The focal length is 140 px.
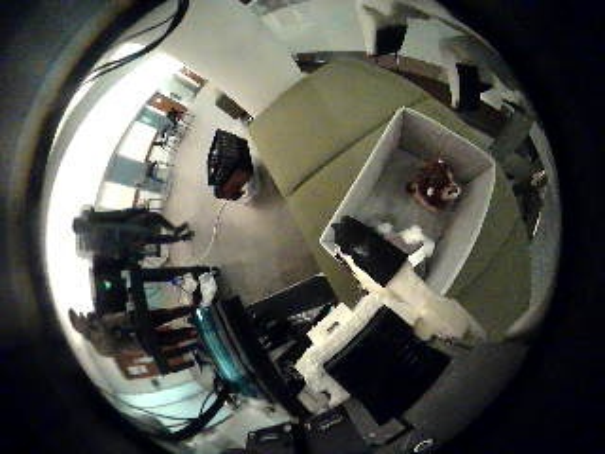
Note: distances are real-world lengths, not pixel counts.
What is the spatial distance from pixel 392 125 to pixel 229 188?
108.9 centimetres

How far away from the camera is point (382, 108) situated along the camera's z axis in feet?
1.237

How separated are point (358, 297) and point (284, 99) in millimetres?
972

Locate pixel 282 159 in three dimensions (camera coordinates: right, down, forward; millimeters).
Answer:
(-74, -266, 559)

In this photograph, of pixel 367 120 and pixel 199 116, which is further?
pixel 199 116

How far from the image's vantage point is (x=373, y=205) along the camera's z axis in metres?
0.365

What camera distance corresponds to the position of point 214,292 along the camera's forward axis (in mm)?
1051

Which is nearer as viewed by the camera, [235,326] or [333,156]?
[235,326]

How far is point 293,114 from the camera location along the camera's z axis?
0.565 meters

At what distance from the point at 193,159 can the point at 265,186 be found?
7.646 feet

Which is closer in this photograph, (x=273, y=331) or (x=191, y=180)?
(x=273, y=331)

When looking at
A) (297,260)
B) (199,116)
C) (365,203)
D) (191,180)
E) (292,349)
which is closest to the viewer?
(292,349)

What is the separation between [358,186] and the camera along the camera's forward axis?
25.5 centimetres

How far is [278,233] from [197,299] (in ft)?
3.170

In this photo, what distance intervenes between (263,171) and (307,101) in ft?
2.711

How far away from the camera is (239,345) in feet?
0.632

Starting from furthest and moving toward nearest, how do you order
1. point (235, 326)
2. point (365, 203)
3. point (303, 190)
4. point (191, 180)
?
point (191, 180), point (303, 190), point (365, 203), point (235, 326)

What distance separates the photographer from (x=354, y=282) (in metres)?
0.381

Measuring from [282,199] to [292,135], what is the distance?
61.1 centimetres

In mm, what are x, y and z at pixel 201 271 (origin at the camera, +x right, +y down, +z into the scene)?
(-936, 453, 1131)

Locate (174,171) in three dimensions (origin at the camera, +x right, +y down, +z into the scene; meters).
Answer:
(-3.541, -1.481, 2.999)

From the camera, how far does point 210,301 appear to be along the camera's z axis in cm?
100.4

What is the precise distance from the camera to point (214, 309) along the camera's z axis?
228 millimetres
